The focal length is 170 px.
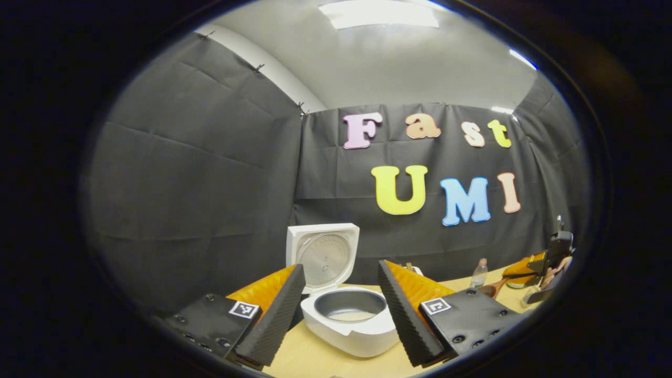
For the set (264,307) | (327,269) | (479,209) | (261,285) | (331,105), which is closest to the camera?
(264,307)

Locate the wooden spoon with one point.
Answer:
[493, 288]

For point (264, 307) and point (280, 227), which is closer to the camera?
point (264, 307)

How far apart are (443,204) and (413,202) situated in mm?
191

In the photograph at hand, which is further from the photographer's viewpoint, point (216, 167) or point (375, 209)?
point (375, 209)

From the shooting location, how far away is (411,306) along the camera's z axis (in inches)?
2.72

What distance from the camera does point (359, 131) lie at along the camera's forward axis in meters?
1.110

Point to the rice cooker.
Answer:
[351, 321]

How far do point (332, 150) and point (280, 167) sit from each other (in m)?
0.373

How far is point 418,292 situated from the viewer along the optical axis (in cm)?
8.3

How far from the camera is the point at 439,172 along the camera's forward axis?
890 mm

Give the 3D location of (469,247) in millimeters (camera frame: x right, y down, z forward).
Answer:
(776, 382, 706)

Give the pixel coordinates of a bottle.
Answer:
(478, 273)

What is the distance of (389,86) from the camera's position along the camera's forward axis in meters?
2.268

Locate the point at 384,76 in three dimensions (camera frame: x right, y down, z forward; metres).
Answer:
(0.760, -2.129, 2.062)

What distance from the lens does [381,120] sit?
42.56 inches

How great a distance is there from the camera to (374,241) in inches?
34.99

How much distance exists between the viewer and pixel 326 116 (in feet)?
4.072

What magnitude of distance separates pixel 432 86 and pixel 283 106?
2.500 meters

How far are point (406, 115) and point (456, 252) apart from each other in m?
1.095
